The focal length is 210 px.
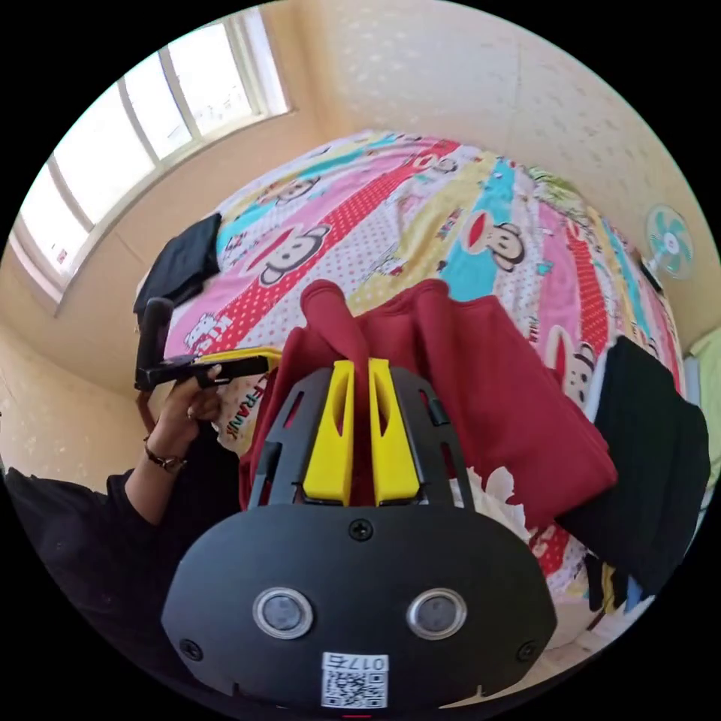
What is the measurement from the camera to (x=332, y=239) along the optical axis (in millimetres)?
446

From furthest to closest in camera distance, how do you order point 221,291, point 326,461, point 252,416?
point 221,291 > point 252,416 > point 326,461

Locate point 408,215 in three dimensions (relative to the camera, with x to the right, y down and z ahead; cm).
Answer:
(12.0, -38.7, 45.4)

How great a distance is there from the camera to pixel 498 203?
47.8 cm

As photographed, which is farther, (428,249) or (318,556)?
(428,249)

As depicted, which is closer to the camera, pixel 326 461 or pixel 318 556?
pixel 318 556

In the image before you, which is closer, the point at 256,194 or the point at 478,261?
the point at 478,261

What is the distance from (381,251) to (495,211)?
1.402 feet

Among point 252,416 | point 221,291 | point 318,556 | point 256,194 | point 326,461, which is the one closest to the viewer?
point 318,556

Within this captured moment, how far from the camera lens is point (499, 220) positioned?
1.452ft

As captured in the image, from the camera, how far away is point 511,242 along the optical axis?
1.361ft

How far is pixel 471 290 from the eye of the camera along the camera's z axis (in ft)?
1.221

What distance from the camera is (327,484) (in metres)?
0.060

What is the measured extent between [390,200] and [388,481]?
662 mm

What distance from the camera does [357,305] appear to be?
0.367 m

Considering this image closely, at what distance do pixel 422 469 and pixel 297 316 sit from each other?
14.12 inches

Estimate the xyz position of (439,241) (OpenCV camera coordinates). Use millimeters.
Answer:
(180, -292, 421)

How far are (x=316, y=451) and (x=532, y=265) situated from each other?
611 millimetres

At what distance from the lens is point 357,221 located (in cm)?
46.4

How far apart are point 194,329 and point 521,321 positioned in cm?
70.3

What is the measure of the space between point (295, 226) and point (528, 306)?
609 mm

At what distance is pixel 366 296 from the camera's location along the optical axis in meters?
0.373

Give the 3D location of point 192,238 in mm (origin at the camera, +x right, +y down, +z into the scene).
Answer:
(-575, -438, 499)
